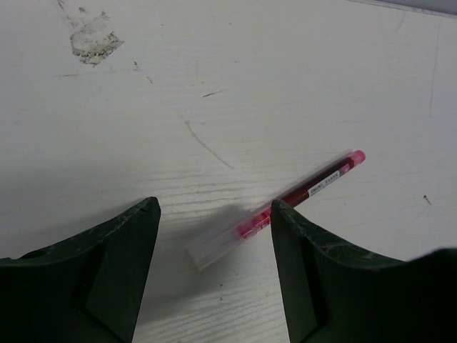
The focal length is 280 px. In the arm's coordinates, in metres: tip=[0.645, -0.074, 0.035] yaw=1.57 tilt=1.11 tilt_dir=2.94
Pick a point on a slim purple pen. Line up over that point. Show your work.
Slim purple pen: pixel (208, 246)
Going straight down, the gripper lands at: (204, 207)
Error right in the picture ≈ 0.003 m
Error up in the picture ≈ -0.022 m
Picture right, in the arm's axes = (cos(yaw), sin(yaw)) = (cos(1.57), sin(1.57)) = (0.001, 1.000)
Picture up, in the arm's axes = (-sin(yaw), cos(yaw)) = (-1.000, 0.001)
Move = error right × picture right + error up × picture up = 0.003 × (0.001, 1.000) + (-0.022) × (-1.000, 0.001) = (0.022, 0.003) m
Goal = tip + move = (0.645, -0.074) + (0.022, 0.003) = (0.667, -0.071) m
Length of the move = √(0.022² + 0.003²) = 0.022 m
Lined up before the move (within 0.02 m)? 0.022 ≥ 0.02, so no
